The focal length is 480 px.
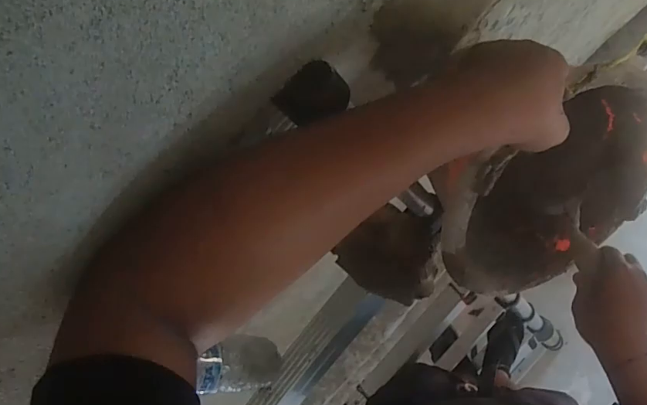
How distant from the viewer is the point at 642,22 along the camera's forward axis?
5.729 ft

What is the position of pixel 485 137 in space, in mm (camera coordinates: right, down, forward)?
(95, -41, 276)

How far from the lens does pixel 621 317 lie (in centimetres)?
36.4

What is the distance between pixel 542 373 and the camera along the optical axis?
1.69 meters

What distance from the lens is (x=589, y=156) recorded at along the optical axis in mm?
498

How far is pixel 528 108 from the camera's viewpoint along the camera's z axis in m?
0.29

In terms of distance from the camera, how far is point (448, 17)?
430 millimetres

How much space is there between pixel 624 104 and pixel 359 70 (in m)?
0.30

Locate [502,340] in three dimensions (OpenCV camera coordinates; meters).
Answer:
(0.461, 0.358, 1.139)

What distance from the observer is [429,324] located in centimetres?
80.4

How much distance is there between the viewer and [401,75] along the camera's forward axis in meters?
0.46

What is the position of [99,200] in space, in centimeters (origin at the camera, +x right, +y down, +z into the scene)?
(-12.6, -0.7, 24.4)

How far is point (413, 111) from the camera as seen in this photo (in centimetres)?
28.0
